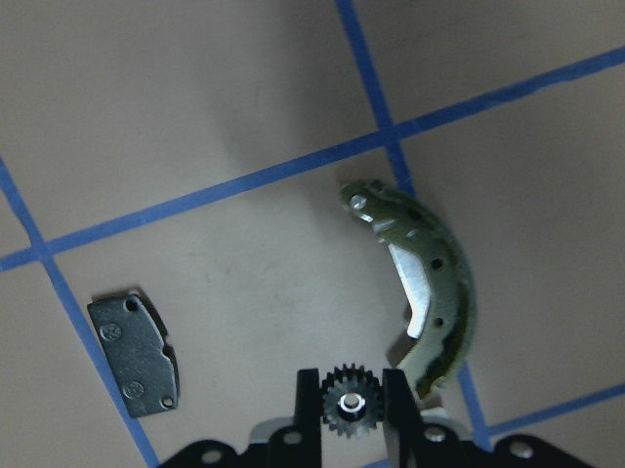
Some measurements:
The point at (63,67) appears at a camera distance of 27.2 cm.
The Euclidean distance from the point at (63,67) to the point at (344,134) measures 17.4 cm.
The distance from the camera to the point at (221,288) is 31.1 cm.
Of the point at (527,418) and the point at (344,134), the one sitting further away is the point at (527,418).
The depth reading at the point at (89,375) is 32.4 cm.
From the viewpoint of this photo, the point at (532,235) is 31.0 cm away.
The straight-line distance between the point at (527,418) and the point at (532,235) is 14.6 cm.
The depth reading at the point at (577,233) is 31.1 cm.
